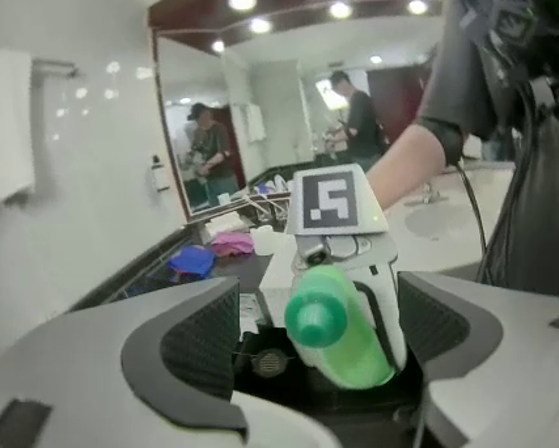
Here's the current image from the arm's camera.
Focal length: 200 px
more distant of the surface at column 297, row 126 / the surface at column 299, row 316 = the surface at column 297, row 126
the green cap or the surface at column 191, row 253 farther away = the surface at column 191, row 253
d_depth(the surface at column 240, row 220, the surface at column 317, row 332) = 105.2 centimeters
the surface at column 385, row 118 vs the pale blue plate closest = not in the image
